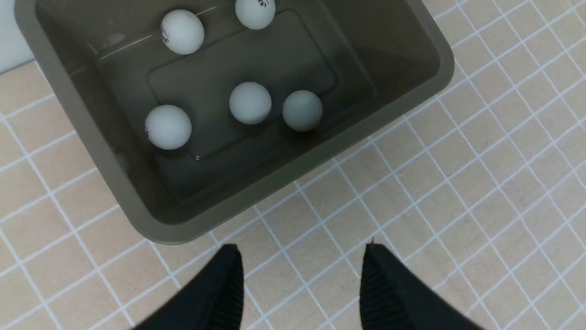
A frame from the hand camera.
range to the box at [275, 169]: 32.3 cm
the point at [4, 81] camera depth: 37.6 cm
the point at [355, 67] observed depth: 45.5 cm
the point at [30, 27] depth estimate: 30.4 cm
the point at [113, 312] z distance from camera: 35.8 cm
estimated depth of the point at [491, 117]: 47.5 cm
depth reading for the point at [155, 253]: 37.4 cm
estimated 3D distance, the point at [30, 27] to the box at [275, 169]: 20.8 cm
